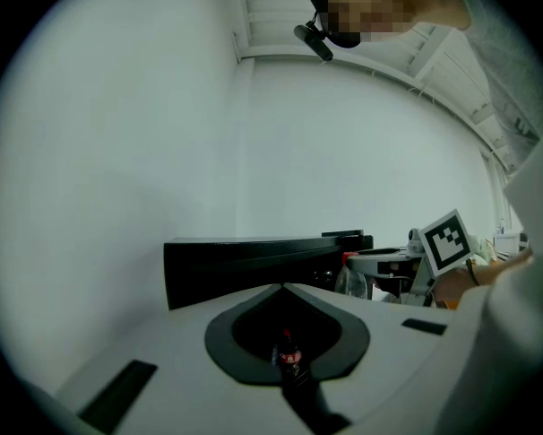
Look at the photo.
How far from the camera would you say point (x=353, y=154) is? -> 771 millimetres
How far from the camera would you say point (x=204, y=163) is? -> 615 millimetres
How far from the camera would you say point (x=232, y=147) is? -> 748 millimetres
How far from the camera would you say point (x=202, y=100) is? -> 509 millimetres
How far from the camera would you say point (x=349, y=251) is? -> 318 millimetres
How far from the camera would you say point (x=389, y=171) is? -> 754 millimetres
